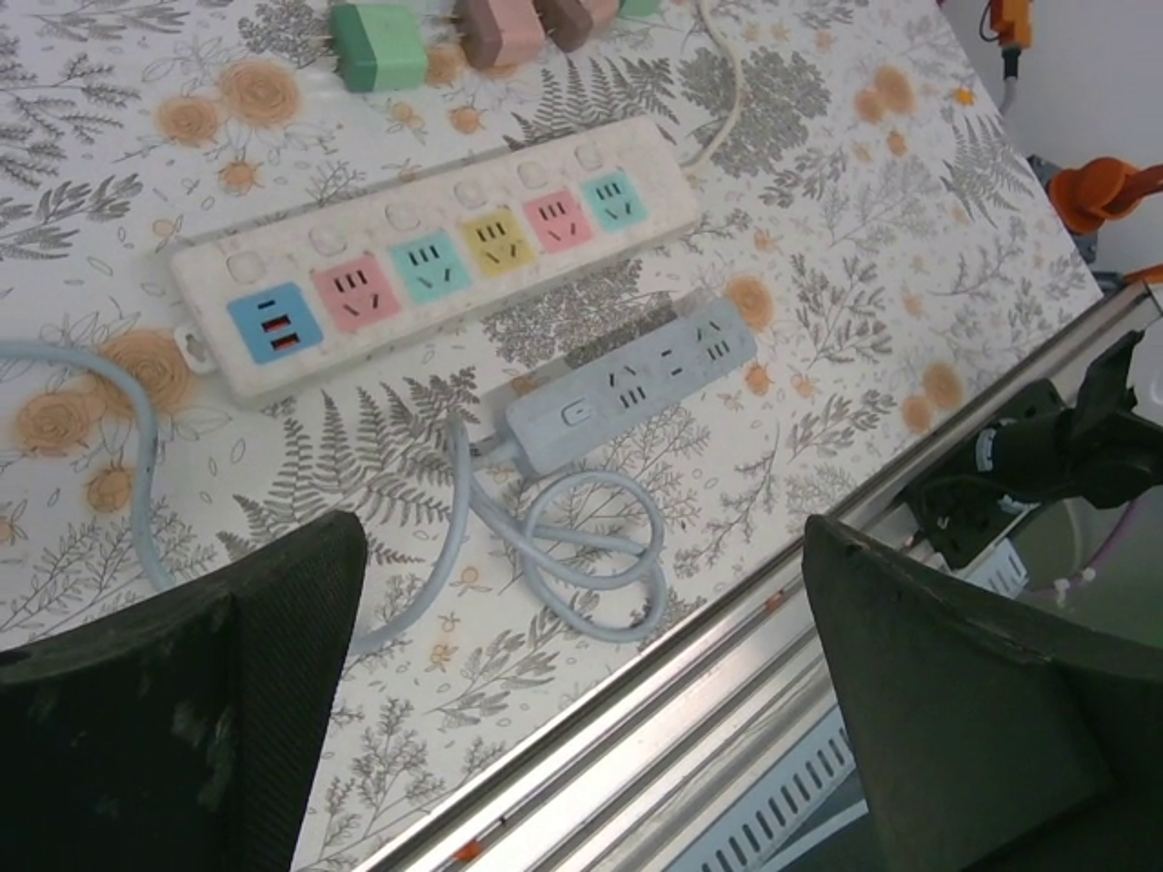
Question: After applying np.flipud to the image, which would appear lower, the green plug at (377,40) or the white power strip at (297,298)?
(A) the green plug
(B) the white power strip
Answer: A

Question: Sweeping a ruler's edge top-to-bottom across the picture, which object does it meet first, the white power strip at (297,298) or the green plug at (377,40)?
(A) the green plug
(B) the white power strip
Answer: A

